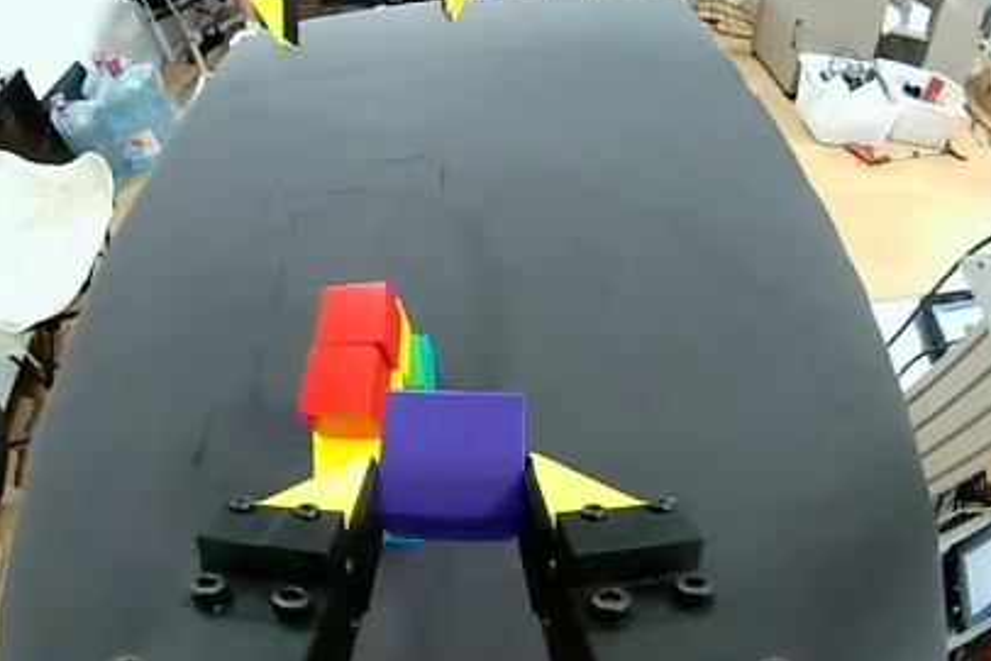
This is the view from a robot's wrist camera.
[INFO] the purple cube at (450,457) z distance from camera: 10.2cm.
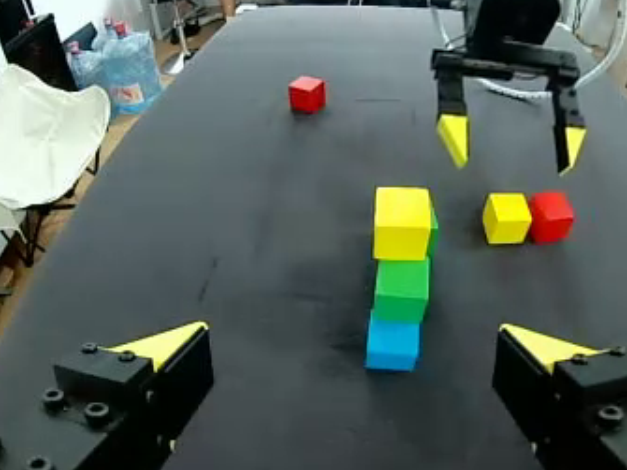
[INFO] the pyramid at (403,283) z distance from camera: 21.5cm.
